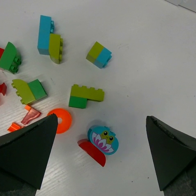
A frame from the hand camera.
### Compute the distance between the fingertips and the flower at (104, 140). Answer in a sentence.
The separation between the fingertips and the flower at (104, 140) measures 0.166 metres.

